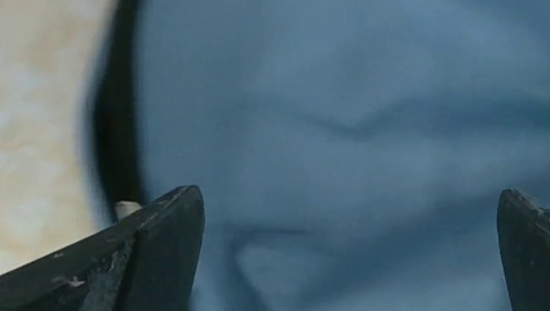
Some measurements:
Input: I wonder if the surface at (221, 111) is further away from the camera than the surface at (180, 309). True or false?
Output: true
Input: How far back from the lens is the surface at (340, 30)? Report lengths in centimeters. Answer in a sentence.
Output: The depth is 27.1 cm.
Input: Let me know the depth of the surface at (424, 138). Report lengths in centimeters. Tell me briefly.
Output: 27.4 cm, roughly.
Input: What depth would a depth sensor at the camera report for the surface at (134, 92)? Report lengths in centimeters. Tell me briefly.
Output: Roughly 23.8 cm.
Input: Checking: how far is the surface at (235, 185) from my camera right now? Report lengths in centimeters. Tell me briefly.
Output: About 25.5 cm.
Input: Guess how far the surface at (358, 32) is from the lens. Report lengths in centimeters. Tell me briefly.
Output: About 27.5 cm.
